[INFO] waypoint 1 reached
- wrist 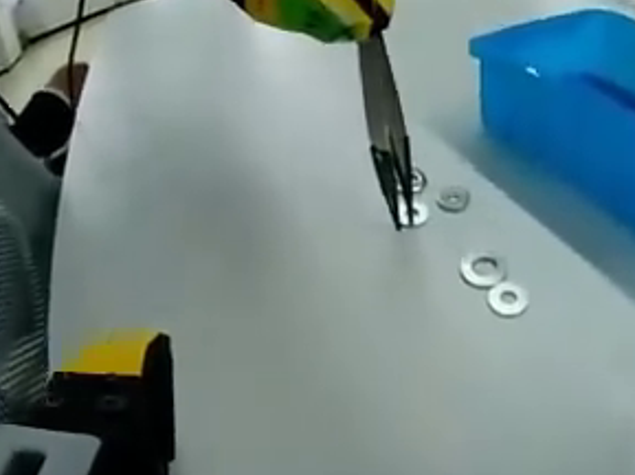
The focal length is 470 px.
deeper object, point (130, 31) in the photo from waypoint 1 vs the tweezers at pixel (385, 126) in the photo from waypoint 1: point (130, 31) in the photo from waypoint 1
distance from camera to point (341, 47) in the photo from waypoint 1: 37.7 cm
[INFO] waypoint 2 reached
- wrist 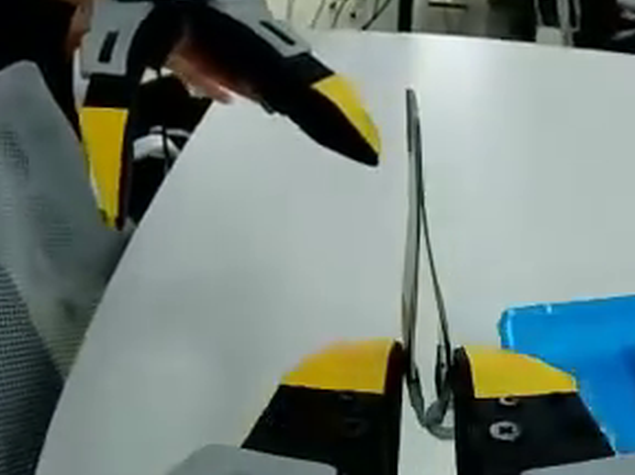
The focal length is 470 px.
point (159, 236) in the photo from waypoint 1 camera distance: 23.6 cm
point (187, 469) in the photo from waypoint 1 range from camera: 14.6 cm
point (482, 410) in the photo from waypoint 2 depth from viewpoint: 8.4 cm
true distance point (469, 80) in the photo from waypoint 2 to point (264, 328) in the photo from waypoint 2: 46.2 cm
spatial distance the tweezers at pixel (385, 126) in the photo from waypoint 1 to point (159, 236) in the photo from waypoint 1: 13.6 cm
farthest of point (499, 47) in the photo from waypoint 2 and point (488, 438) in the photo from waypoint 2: point (499, 47) in the photo from waypoint 2
